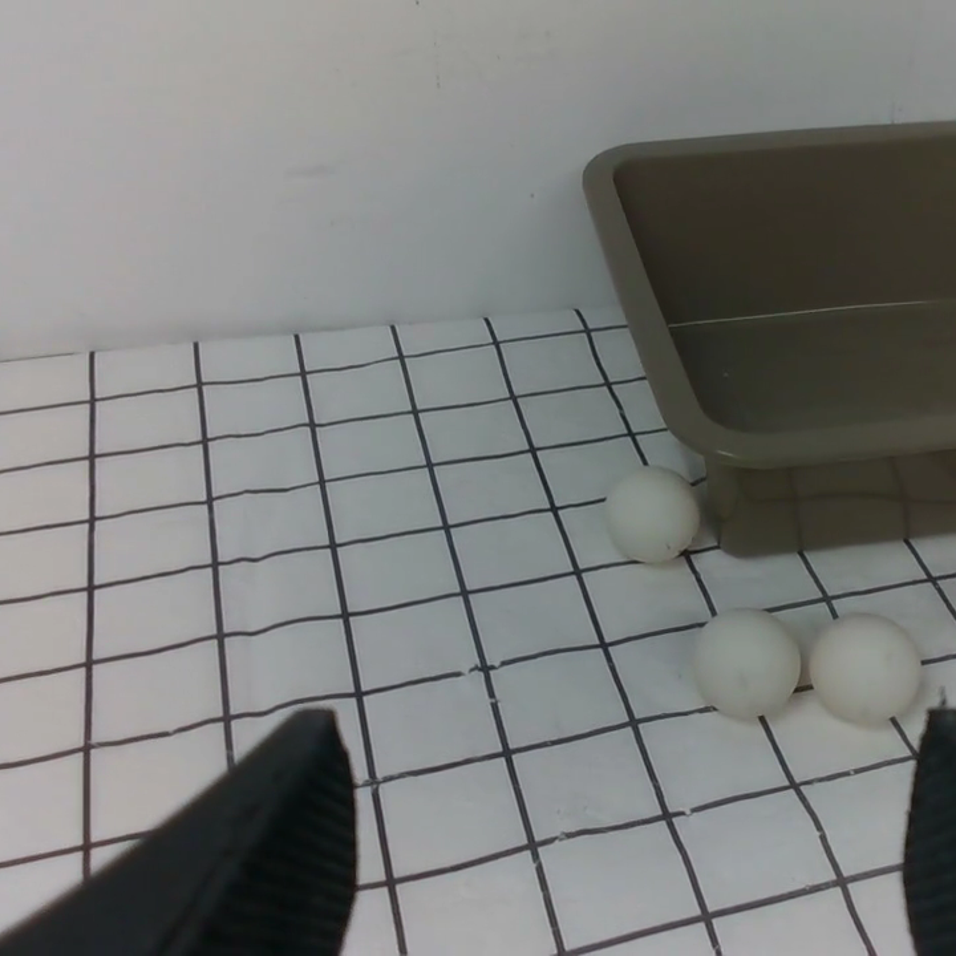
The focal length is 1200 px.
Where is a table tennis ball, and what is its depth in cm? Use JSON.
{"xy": [742, 652], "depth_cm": 43.5}
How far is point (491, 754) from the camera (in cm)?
43.6
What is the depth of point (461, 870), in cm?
40.2
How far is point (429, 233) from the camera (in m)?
0.597
